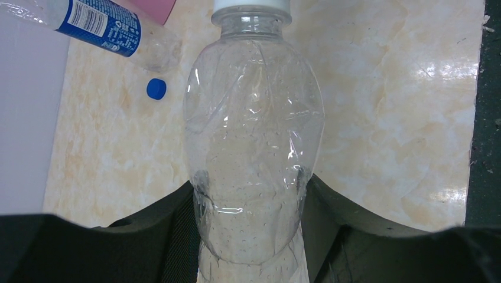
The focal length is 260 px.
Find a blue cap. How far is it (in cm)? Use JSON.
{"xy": [157, 85], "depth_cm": 36.6}
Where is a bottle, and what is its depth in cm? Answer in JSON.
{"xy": [94, 20], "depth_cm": 26.1}
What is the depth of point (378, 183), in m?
0.213
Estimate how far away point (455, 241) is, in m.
0.040
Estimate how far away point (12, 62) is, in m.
0.491
